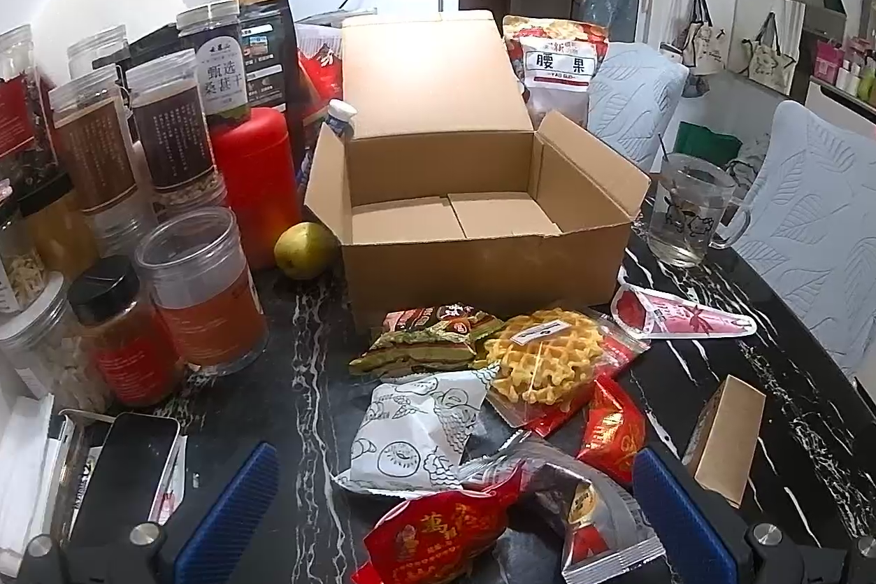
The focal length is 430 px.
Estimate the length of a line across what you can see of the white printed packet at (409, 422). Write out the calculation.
Physical size ≈ 6.1 cm
Edge pixels: (368, 409), (466, 442)
Apparent size = √((466 - 368)² + (442 - 409)²) = 103 px
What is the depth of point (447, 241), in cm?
30.0
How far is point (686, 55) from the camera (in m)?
1.62
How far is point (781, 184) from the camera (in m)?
0.62
